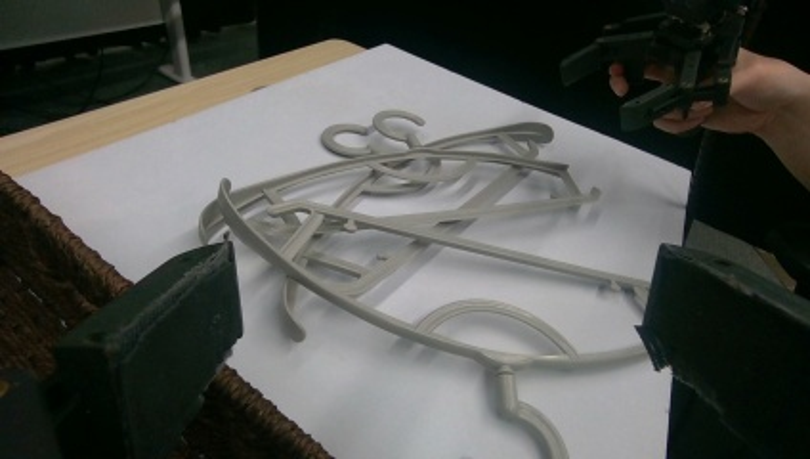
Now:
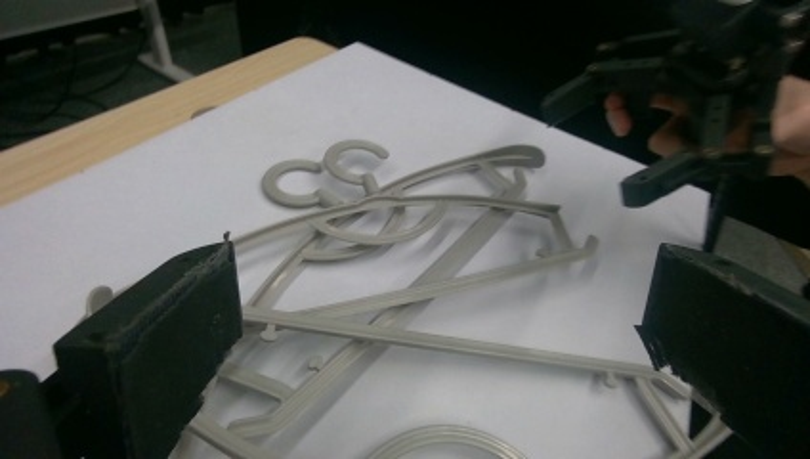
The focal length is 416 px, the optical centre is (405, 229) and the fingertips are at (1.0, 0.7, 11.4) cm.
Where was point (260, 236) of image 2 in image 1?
[327, 169]
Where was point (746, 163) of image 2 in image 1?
[712, 92]
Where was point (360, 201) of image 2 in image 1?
[407, 151]
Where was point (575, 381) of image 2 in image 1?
[585, 289]
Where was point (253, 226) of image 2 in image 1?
[321, 163]
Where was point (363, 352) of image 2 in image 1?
[420, 251]
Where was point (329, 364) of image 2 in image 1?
[394, 256]
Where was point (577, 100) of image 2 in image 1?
[589, 63]
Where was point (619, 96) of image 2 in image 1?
[620, 65]
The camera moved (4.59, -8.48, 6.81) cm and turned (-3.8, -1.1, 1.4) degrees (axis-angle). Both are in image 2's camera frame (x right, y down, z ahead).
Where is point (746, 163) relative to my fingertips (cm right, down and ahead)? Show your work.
In image 1: (712, 92)
Lens distortion: small
With the camera's turn undone = (712, 92) rotated by (3.8, 1.1, -1.4) degrees = (729, 50)
Parallax in y = 50 − 163 = -113 px
Pixels from centre = 50 − 229 = -179 px
Depth = (focal length × move down − pixels from centre × move ahead) ÷ parallax = (416 × (-8.48) − (-179) × 6.81) ÷ (-113) = (-3527.68 − (-1218.99)) ÷ (-113) = -2308.69 ÷ (-113) = 20.4 cm
Right of the camera ≈ 16.9 cm
Down from the camera ≈ -3.3 cm
Offset = (right, down, depth) − fingertips = (16.9, -3.3, 20.4) − (1.0, 0.7, 11.4) = (15.9, -4.0, 9.0) cm
If I closed now, would that point be between the fingertips? no
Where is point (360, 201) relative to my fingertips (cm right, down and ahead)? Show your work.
In image 1: (407, 151)
Lens distortion: small
With the camera's turn undone = (407, 151) rotated by (3.8, 1.1, -1.4) degrees = (413, 122)
Parallax in y = 122 − 201 = -79 px
Pixels from centre = 122 − 229 = -107 px
Depth = (focal length × move down − pixels from centre × move ahead) ÷ parallax = (416 × (-8.48) − (-107) × 6.81) ÷ (-79) = (-3527.68 − (-728.67)) ÷ (-79) = -2799.01 ÷ (-79) = 35.4 cm
Right of the camera = (x − centre x) × depth ÷ focal length = (360 − 405) × 35.4 ÷ 416 = -3.8 cm
Down from the camera = (y − centre y) × depth ÷ focal length = (201 − 229) × 35.4 ÷ 416 = -2.4 cm
Offset = (right, down, depth) − fingertips = (-3.8, -2.4, 35.4) − (1.0, 0.7, 11.4) = (-4.8, -3.1, 24.0) cm
If I closed now, would that point be between the fingertips? no
